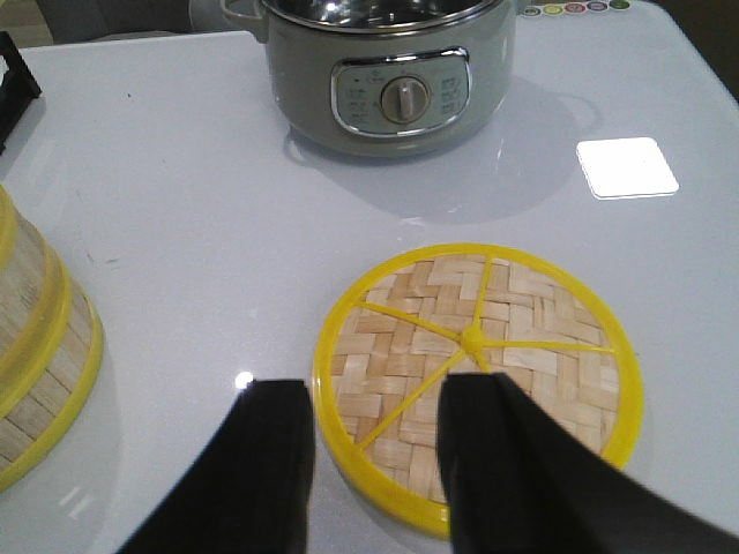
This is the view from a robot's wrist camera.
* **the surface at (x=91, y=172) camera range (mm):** 585
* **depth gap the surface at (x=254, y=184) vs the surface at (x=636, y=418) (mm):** 201
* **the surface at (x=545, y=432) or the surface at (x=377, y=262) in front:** surface at (x=545, y=432)
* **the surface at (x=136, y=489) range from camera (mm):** 368
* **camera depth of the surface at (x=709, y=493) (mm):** 346
